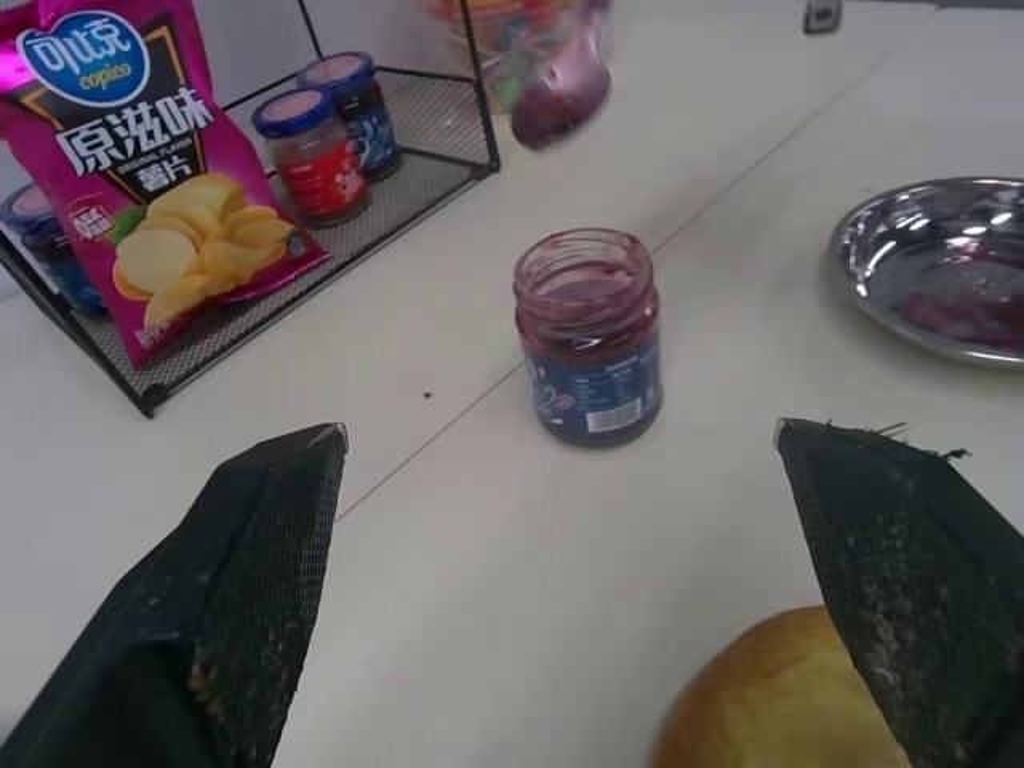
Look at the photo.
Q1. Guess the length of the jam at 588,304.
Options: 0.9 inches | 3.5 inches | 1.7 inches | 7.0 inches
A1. 3.5 inches

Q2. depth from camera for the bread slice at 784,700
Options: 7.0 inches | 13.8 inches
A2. 7.0 inches

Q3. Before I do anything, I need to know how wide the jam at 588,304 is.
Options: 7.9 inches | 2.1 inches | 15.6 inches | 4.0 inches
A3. 2.1 inches

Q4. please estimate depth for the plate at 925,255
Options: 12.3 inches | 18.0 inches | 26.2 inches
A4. 12.3 inches

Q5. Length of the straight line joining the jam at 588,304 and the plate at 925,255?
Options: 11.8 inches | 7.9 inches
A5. 7.9 inches

